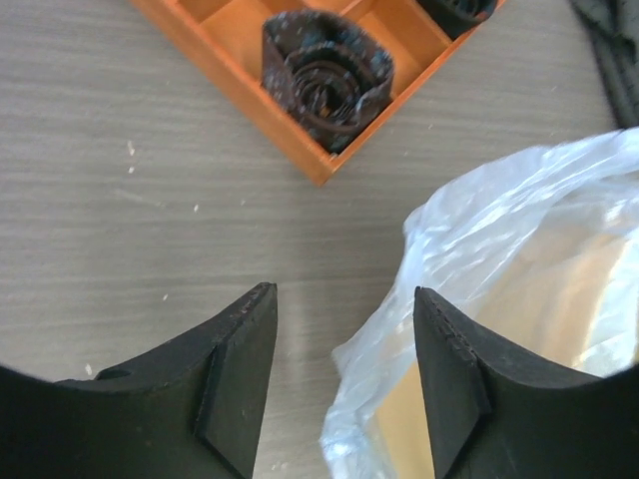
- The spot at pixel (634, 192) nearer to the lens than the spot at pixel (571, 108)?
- Yep.
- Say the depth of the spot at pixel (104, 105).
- The camera is 348 mm from the spot at pixel (104, 105).
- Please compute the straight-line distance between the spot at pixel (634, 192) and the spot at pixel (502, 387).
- About 140 mm, straight-line.
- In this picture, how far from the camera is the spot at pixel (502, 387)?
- Somewhere near 62 mm.
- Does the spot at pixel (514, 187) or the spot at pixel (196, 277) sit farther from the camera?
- Farther: the spot at pixel (196, 277)
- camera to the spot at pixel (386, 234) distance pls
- The depth is 391 mm.
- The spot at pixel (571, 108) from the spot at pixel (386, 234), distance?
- 285 mm or so.
